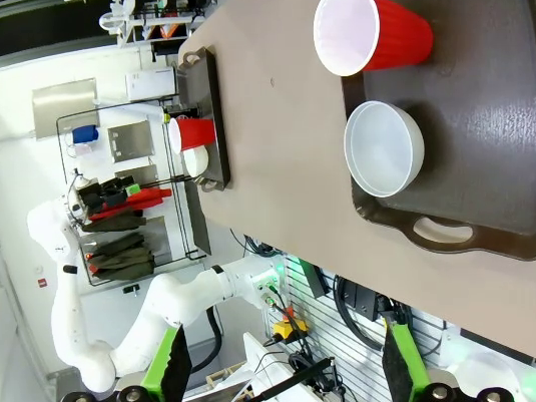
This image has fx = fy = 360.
the red cup at column 188, row 132 camera depth:
0.90 m
the red cup at column 188, row 132 span:
0.13 m
farther target (the tray at column 478, row 100, the bowl at column 382, row 137):
the bowl
